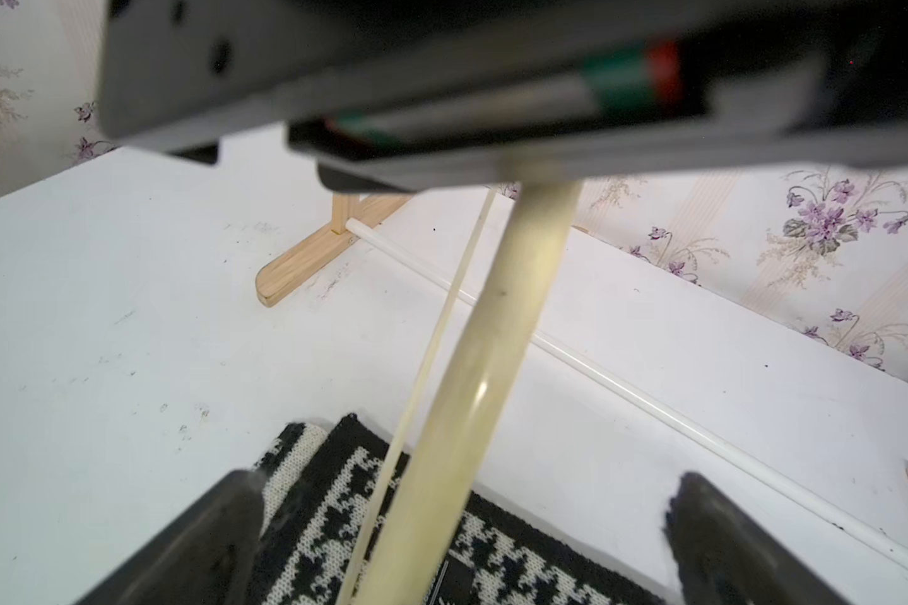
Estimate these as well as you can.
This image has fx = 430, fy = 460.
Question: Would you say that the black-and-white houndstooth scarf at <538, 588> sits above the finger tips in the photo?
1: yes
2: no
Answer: 2: no

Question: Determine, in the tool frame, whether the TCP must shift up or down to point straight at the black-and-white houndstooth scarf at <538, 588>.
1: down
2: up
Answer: 1: down

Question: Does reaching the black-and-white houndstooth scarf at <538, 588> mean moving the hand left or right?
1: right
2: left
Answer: 1: right

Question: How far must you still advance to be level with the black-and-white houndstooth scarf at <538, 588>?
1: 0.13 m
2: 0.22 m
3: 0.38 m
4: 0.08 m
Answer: 4: 0.08 m

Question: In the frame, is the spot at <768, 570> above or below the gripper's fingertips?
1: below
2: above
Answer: 1: below

